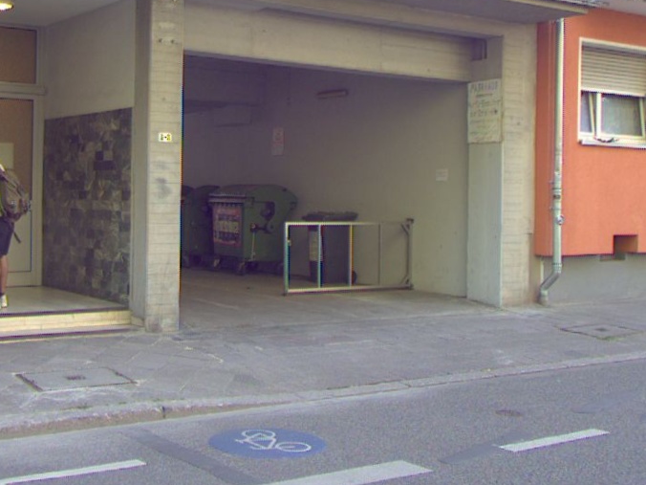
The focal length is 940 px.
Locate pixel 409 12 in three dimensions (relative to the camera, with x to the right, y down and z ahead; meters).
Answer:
(1.00, -2.65, 11.55)

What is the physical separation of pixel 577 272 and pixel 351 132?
3755 millimetres

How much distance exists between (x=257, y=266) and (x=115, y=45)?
22.4ft

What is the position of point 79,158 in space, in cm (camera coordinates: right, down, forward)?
(-270, -89, 1018)

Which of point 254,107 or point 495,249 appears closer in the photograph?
point 495,249

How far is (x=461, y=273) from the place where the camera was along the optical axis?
13214 millimetres

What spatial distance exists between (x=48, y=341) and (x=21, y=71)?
4.22m

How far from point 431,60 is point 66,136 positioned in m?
4.88

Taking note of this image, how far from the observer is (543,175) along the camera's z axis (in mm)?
13010

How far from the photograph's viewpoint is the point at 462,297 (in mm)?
12712

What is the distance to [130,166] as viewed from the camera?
937 centimetres

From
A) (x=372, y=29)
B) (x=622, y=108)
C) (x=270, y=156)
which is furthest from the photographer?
(x=270, y=156)

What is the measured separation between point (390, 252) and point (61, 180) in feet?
18.4

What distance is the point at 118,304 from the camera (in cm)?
948

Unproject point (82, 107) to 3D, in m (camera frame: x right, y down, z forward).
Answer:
(-2.67, -1.43, 10.14)

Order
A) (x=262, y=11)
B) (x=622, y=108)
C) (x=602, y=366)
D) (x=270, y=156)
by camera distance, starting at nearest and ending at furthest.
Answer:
(x=602, y=366)
(x=262, y=11)
(x=622, y=108)
(x=270, y=156)

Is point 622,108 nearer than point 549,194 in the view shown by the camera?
No

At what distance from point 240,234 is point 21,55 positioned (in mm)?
5274

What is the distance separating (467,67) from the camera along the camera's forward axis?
12985 millimetres

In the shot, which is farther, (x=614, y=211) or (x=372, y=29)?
(x=614, y=211)

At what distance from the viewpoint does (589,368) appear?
30.0ft

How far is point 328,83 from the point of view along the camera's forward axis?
49.9 ft

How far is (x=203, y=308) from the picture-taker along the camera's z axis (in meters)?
10.4
